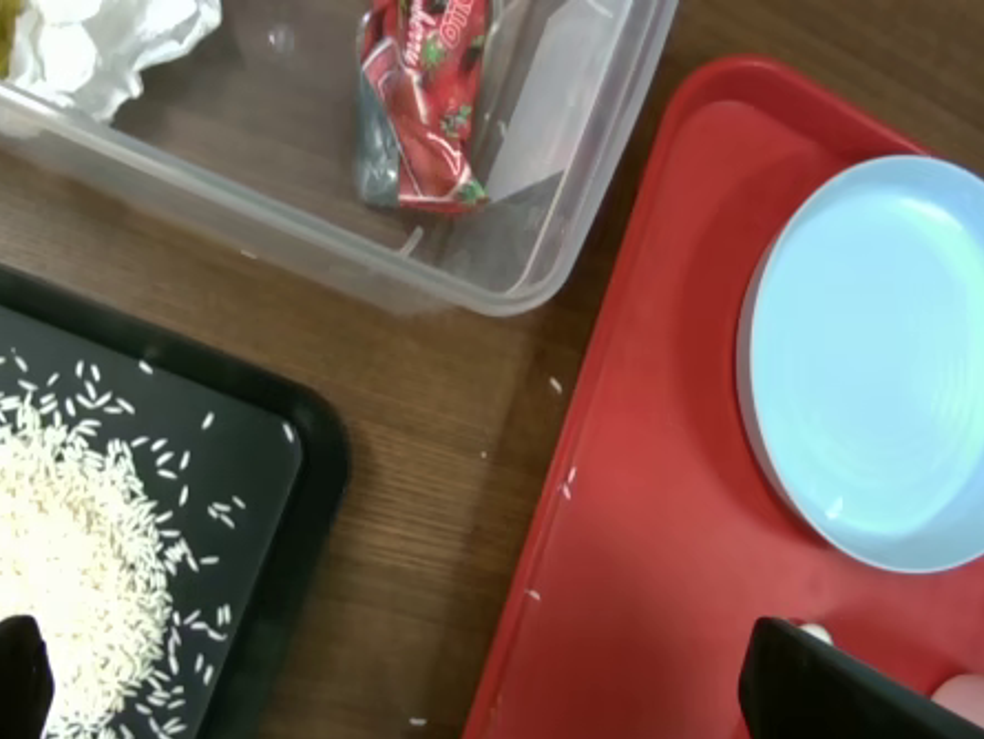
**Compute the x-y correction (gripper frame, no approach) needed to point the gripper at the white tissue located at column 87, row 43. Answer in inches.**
Left 3.7 inches, then up 2.9 inches

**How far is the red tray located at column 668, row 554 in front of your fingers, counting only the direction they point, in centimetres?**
About 17.3 centimetres

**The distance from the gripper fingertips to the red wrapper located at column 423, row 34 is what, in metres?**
About 0.222 metres

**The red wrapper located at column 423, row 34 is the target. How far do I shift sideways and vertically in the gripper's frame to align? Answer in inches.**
Right 0.3 inches, then up 3.0 inches

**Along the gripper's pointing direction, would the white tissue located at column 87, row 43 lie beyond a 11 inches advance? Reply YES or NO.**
NO

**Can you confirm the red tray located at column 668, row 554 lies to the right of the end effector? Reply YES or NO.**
YES

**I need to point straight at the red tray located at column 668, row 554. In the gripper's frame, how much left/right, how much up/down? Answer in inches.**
Right 4.5 inches, then down 4.7 inches

